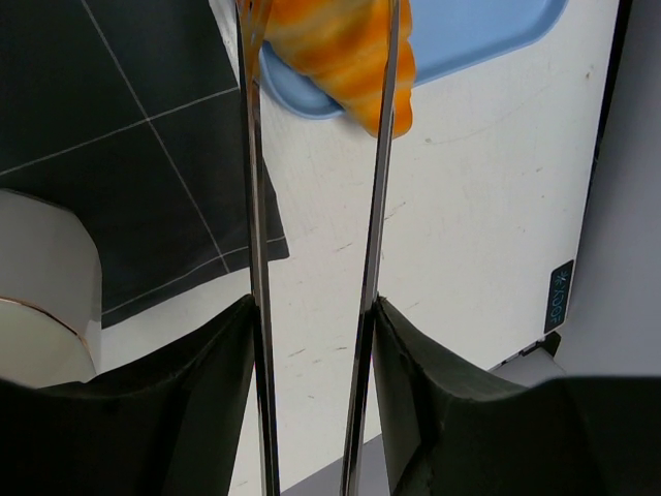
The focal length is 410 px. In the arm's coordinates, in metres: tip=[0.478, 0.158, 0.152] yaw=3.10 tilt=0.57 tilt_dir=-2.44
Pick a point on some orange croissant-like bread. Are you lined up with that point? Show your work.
Orange croissant-like bread: pixel (334, 40)
Going straight down, the gripper lands at: (232, 187)
Error right in the image ≈ 0.044 m
Error up in the image ≈ 0.082 m
Image right, in the arm's axes = (cos(yaw), sin(yaw)) = (cos(3.10), sin(3.10)) = (-0.999, 0.042)
Image up, in the arm's axes = (-sin(yaw), cos(yaw)) = (-0.042, -0.999)
Move = error right × image right + error up × image up = 0.044 × (-0.999, 0.042) + 0.082 × (-0.042, -0.999) = (-0.047, -0.080) m
Goal = tip + move = (0.478, 0.158) + (-0.047, -0.080) = (0.431, 0.078) m
Length of the move = √((-0.047)² + (-0.080)²) = 0.093 m
Lined up (within 0.02 m)? 0.093 ≥ 0.02, so no
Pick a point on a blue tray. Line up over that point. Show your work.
Blue tray: pixel (458, 35)
Going straight down, the gripper lands at: (232, 187)
Error right in the image ≈ 0.153 m
Error up in the image ≈ 0.083 m
Image right, in the arm's axes = (cos(yaw), sin(yaw)) = (cos(3.10), sin(3.10)) = (-0.999, 0.042)
Image up, in the arm's axes = (-sin(yaw), cos(yaw)) = (-0.042, -0.999)
Move = error right × image right + error up × image up = 0.153 × (-0.999, 0.042) + 0.083 × (-0.042, -0.999) = (-0.156, -0.076) m
Goal = tip + move = (0.478, 0.158) + (-0.156, -0.076) = (0.322, 0.082) m
Length of the move = √((-0.156)² + (-0.076)²) = 0.174 m
Lined up before moving (within 0.02 m)? 0.174 ≥ 0.02, so no
